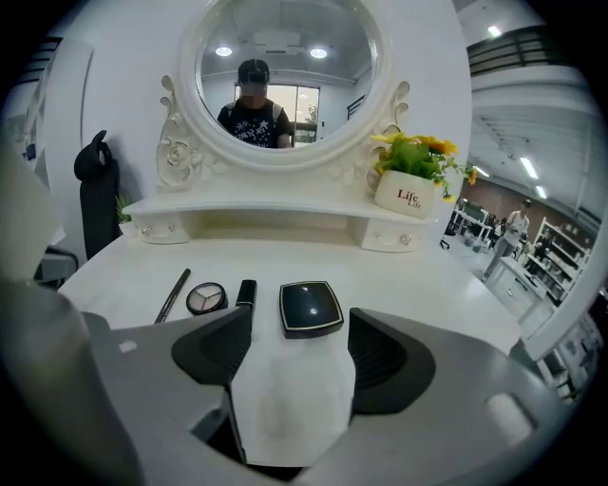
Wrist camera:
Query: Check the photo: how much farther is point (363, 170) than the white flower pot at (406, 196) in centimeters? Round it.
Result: approximately 8 centimeters
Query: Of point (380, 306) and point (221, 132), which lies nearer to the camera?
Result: point (380, 306)
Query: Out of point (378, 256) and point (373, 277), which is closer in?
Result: point (373, 277)
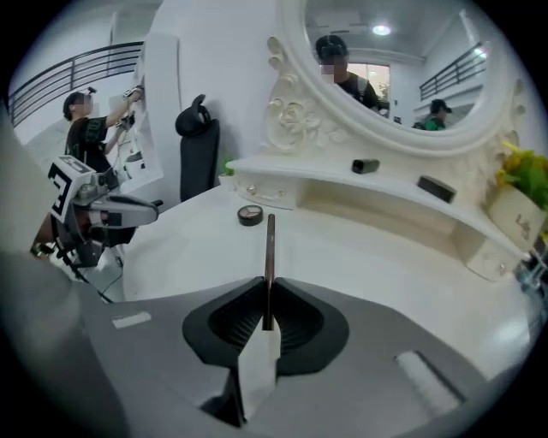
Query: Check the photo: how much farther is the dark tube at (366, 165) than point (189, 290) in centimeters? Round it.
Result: approximately 4 centimeters
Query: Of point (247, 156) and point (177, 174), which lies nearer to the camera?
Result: point (247, 156)
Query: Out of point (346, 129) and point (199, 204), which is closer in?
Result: point (346, 129)
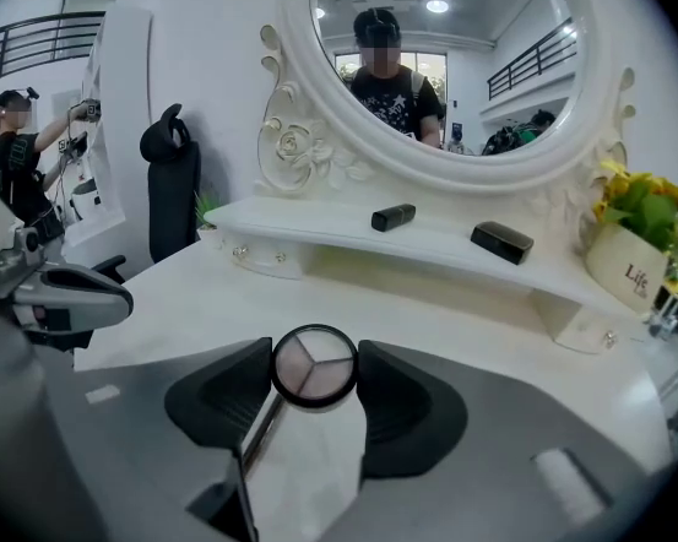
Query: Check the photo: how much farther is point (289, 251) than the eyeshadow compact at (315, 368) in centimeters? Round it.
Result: approximately 15 centimeters
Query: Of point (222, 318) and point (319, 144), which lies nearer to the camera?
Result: point (222, 318)
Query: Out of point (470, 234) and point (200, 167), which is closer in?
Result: point (470, 234)
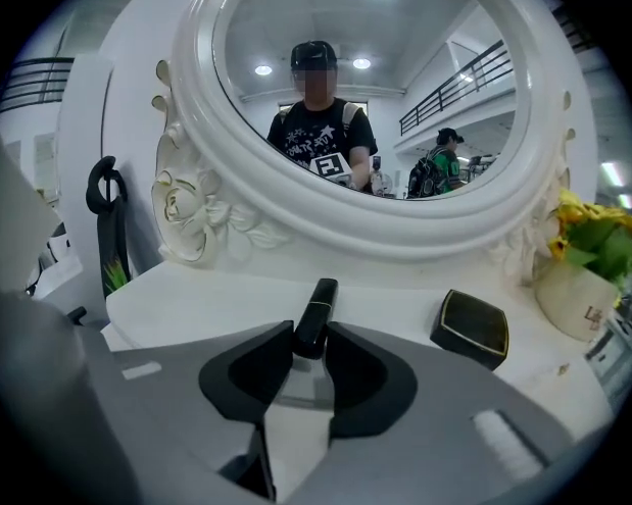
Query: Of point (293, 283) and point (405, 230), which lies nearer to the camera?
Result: point (405, 230)
